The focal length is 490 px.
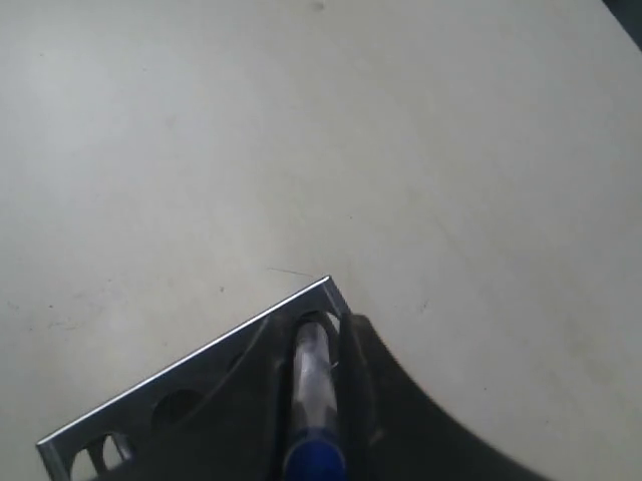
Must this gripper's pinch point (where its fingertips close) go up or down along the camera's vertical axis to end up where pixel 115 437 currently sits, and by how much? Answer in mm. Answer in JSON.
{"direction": "down", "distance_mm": 36}

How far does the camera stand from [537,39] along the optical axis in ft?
1.071

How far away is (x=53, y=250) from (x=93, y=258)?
0.79 inches

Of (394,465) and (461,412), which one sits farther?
(461,412)

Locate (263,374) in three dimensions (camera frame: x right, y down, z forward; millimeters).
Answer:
(-10, 27, 88)

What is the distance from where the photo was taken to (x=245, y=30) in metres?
0.304

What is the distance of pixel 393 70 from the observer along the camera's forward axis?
1.008ft

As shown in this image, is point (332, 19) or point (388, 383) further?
point (332, 19)

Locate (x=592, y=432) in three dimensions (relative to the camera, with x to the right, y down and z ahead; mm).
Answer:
(140, 110, 257)

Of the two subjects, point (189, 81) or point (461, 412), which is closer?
point (461, 412)

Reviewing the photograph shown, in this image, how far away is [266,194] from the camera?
274 millimetres

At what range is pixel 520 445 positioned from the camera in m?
0.251

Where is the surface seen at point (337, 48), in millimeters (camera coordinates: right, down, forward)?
(11, -106, 307)

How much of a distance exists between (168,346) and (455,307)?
15.1 cm

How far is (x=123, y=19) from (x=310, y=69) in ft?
0.374

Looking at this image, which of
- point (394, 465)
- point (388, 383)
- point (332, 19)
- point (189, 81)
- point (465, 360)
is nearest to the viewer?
point (394, 465)

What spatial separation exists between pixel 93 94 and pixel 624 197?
0.315 metres

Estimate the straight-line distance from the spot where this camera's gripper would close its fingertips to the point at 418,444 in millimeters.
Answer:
54

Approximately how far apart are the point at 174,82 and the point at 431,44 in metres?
0.161

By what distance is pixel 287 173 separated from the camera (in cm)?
27.9

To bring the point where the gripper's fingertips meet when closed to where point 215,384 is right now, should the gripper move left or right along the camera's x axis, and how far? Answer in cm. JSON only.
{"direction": "left", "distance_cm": 3.4}

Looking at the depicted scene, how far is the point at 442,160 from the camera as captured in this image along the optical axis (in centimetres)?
29.3

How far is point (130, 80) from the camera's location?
0.285 metres

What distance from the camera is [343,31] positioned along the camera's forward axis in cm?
31.2

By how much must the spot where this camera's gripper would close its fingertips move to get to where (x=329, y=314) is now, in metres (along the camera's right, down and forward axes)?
(0.004, 0.002, 0.055)

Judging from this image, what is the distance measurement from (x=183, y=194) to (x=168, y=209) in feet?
0.037

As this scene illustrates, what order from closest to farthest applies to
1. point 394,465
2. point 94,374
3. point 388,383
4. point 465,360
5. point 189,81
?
point 394,465 < point 388,383 < point 94,374 < point 465,360 < point 189,81
